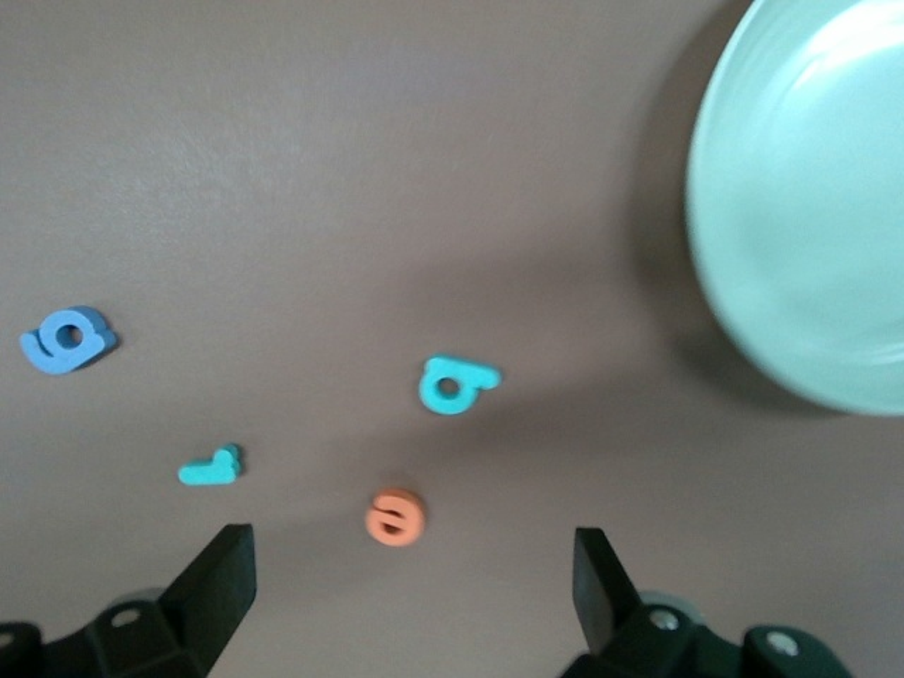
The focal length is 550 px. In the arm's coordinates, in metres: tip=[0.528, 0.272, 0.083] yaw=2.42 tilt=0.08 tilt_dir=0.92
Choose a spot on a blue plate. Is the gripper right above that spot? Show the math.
Blue plate: pixel (795, 173)
Where the gripper would land: (429, 432)
Gap right in the image ~ 0.155 m
Gap up in the image ~ 0.113 m
Image right, in the arm's axes = (cos(yaw), sin(yaw)) = (cos(2.42), sin(2.42)) = (-0.751, 0.661)
Image up, in the arm's axes = (-sin(yaw), cos(yaw)) = (-0.661, -0.751)
Move = gap right * image right + gap up * image up = 0.155 * (-0.751, 0.661) + 0.113 * (-0.661, -0.751) = (-0.191, 0.018) m
Goal = tip + move = (0.528, 0.272) + (-0.191, 0.018) = (0.337, 0.290) m
Length of the move = sqrt((-0.191)**2 + 0.018**2) = 0.192 m
Lined up (within 0.02 m)? 0.192 >= 0.02, so no
